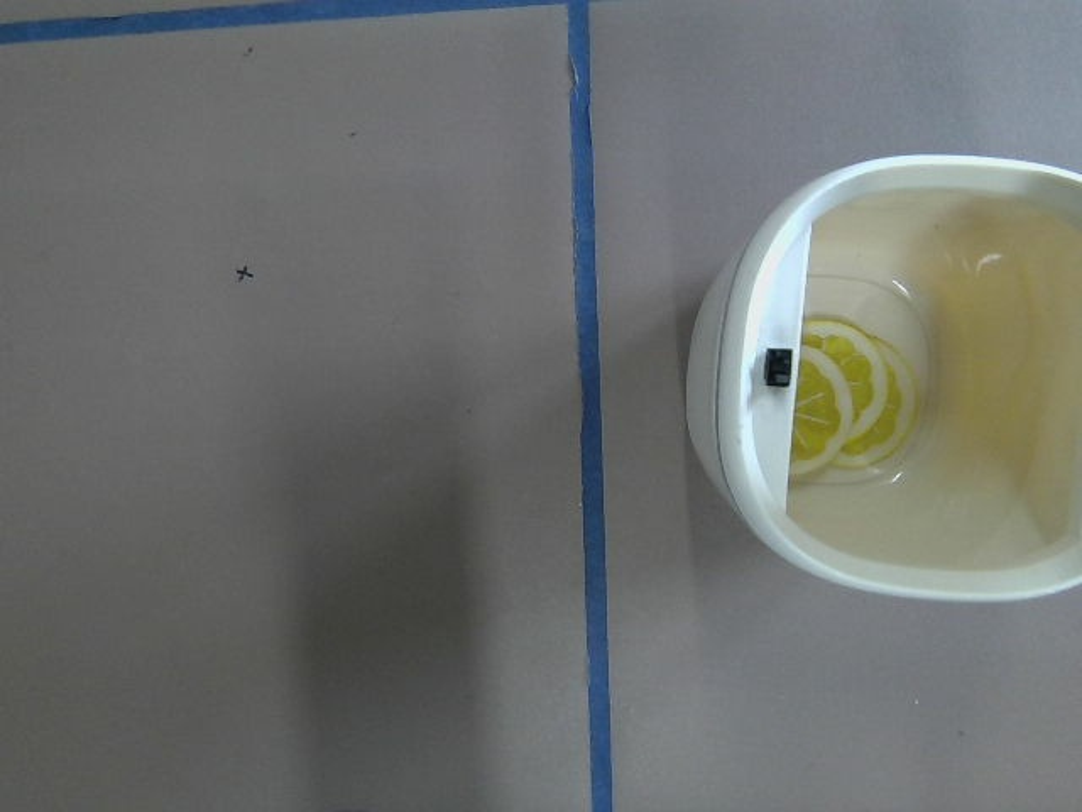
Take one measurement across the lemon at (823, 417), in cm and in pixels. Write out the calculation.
Real size ≈ 5.2 cm
Endpoints: (819, 468), (828, 357)
Size in the image = √((828 - 819)² + (468 - 357)²) = 111 px
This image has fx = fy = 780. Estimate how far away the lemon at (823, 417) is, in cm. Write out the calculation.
Depth = focal length · real size / size in the image = 780 · 5.2 / 111 = 36.5 cm
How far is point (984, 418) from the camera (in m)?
0.34
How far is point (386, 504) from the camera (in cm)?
38.3
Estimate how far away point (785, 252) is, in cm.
23.9
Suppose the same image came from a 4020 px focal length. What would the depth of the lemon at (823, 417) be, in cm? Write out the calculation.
Depth = focal length · real size / size in the image = 4020 · 5.2 / 111 = 188.3 cm
